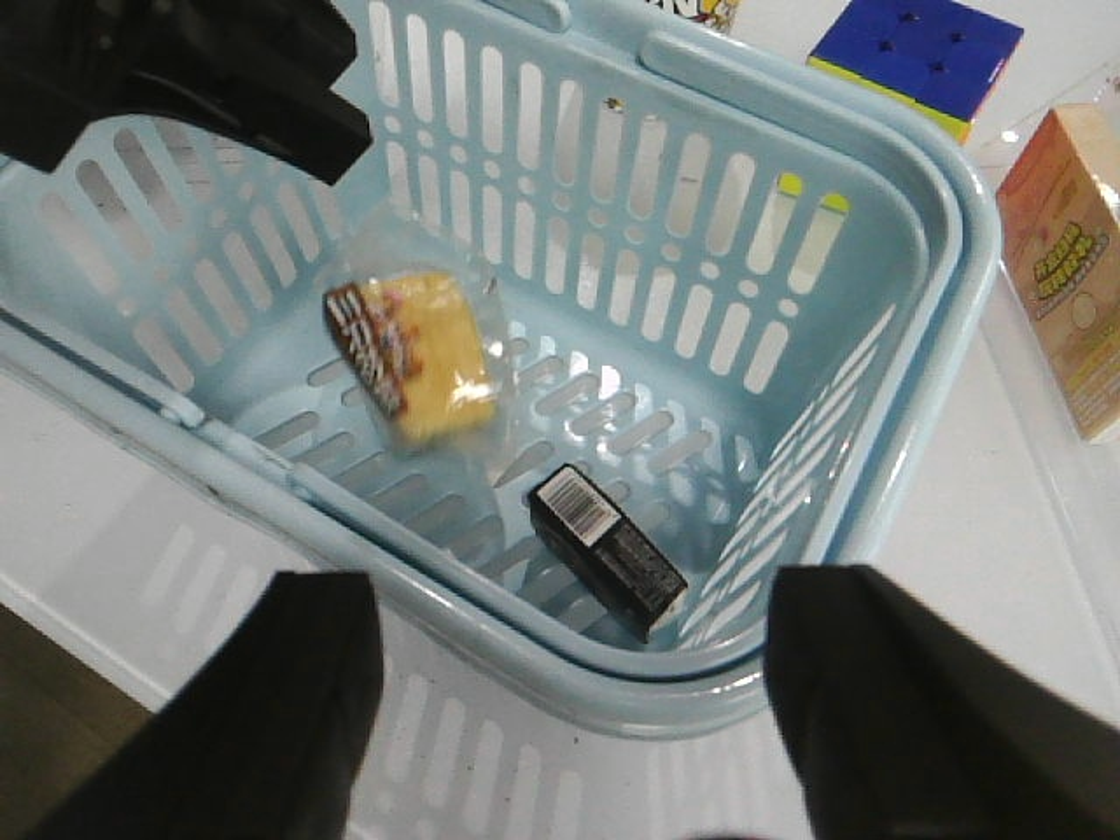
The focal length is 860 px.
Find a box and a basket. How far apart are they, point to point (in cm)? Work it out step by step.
Box: at (1059, 202), depth: about 44.4 cm
Basket: at (744, 254), depth: about 36.3 cm
Difference in the image plane: about 18.3 cm
Depth difference = 44.4 - 36.3 = 8.1 cm
Straight-line distance = sqrt(difference in the image plane^2 + depth difference^2) = sqrt(18.3^2 + 8.1^2) = 20.0 cm
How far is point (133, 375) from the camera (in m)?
0.238
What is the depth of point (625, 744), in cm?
37.0
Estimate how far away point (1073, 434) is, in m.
0.447
